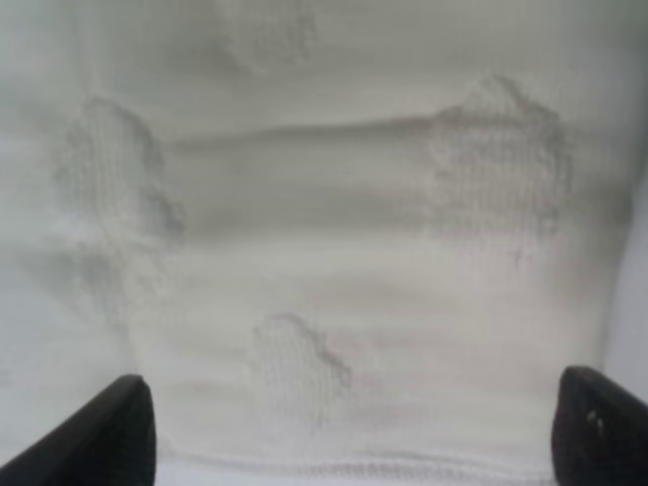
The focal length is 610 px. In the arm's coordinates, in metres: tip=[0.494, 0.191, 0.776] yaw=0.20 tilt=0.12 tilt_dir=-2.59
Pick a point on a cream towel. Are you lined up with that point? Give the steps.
Cream towel: pixel (334, 233)
Where the gripper would land: (356, 320)
Offset right in the image ≈ -0.004 m
Offset up in the image ≈ 0.023 m
Image right, in the arm's axes = (cos(yaw), sin(yaw)) = (cos(0.20), sin(0.20)) = (0.980, 0.199)
Image up, in the arm's axes = (-sin(yaw), cos(yaw)) = (-0.199, 0.980)
Move = offset right * image right + offset up * image up = -0.004 * (0.980, 0.199) + 0.023 * (-0.199, 0.980) = (-0.008, 0.022) m
Goal = tip + move = (0.494, 0.191) + (-0.008, 0.022) = (0.486, 0.213) m
Length of the move = sqrt((-0.008)^2 + 0.022^2) = 0.023 m
Lined up (within 0.02 m)? 0.023 >= 0.02, so no
